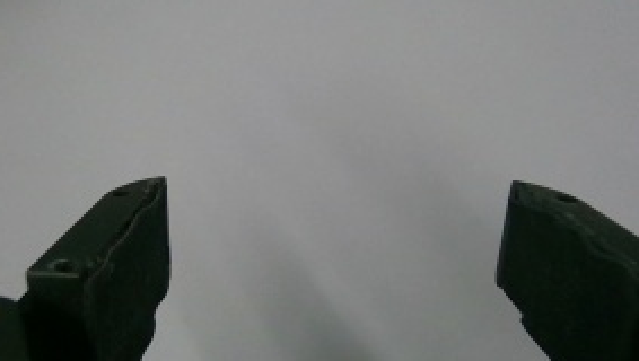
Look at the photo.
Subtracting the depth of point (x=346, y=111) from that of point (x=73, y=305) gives -14.1 centimeters.
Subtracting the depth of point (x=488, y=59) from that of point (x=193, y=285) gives -5.1 centimeters.
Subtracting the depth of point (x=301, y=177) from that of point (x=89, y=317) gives -12.4 centimeters.
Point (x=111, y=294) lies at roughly 7.0 centimeters from the camera.
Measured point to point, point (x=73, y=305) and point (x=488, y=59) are 19.9 centimeters apart.
